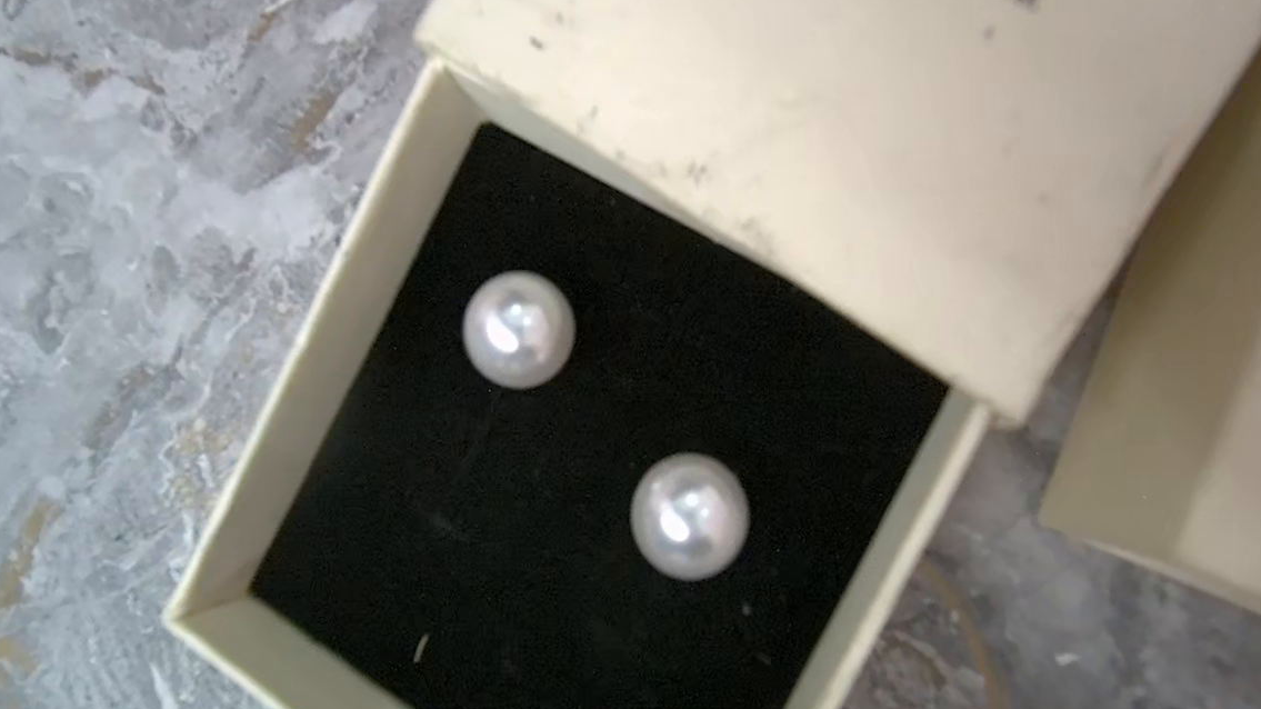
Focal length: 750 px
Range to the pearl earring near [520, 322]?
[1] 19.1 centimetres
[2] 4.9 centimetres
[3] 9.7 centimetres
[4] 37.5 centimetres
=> [3] 9.7 centimetres
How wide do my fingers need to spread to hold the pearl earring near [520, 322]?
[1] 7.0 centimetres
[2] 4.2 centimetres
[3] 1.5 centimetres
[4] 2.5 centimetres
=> [3] 1.5 centimetres
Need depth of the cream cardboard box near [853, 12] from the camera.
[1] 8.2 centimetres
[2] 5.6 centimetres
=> [1] 8.2 centimetres
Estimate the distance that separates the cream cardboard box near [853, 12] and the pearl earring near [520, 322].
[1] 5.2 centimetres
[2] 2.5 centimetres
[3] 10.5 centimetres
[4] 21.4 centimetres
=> [1] 5.2 centimetres
